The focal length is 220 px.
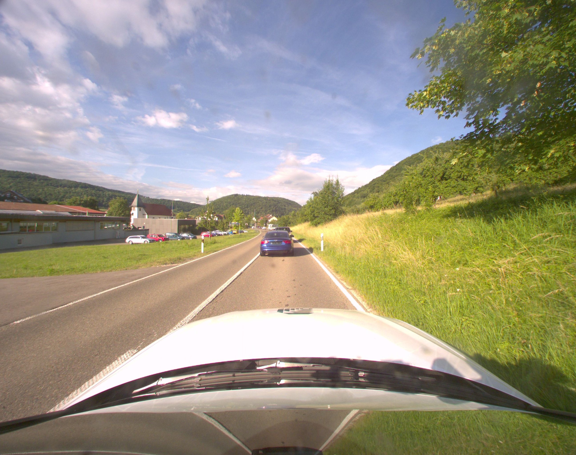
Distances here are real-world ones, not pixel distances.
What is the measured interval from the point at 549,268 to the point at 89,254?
28746mm

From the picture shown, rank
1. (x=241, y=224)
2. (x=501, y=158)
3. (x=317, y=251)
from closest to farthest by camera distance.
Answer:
(x=501, y=158) < (x=317, y=251) < (x=241, y=224)

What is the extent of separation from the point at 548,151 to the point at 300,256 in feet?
29.2

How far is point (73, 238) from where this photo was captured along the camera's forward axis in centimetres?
3969

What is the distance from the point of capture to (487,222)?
25.0ft

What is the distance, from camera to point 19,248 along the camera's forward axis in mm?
30695

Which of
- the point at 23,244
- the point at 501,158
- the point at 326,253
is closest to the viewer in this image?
the point at 501,158

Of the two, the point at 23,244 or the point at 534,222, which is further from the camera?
the point at 23,244

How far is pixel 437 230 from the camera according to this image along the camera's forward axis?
839cm

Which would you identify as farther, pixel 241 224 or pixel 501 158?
pixel 241 224

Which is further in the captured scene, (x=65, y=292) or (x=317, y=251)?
(x=317, y=251)

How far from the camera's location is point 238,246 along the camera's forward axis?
17593mm

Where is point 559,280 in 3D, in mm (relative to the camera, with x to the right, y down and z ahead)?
(3929, 786, 3165)

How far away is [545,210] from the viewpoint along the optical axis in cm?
526

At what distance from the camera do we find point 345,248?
442 inches

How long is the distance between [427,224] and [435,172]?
23.0 metres

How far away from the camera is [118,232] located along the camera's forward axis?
49.0 m

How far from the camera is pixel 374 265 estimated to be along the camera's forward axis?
689 cm

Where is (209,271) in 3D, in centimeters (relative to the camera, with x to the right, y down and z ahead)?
(-295, 160, 774)

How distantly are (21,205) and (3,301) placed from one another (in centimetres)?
7122

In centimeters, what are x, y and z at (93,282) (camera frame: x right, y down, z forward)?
(-604, 168, 655)

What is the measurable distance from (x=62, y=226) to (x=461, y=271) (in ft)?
181

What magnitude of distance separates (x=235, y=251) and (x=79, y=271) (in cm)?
762
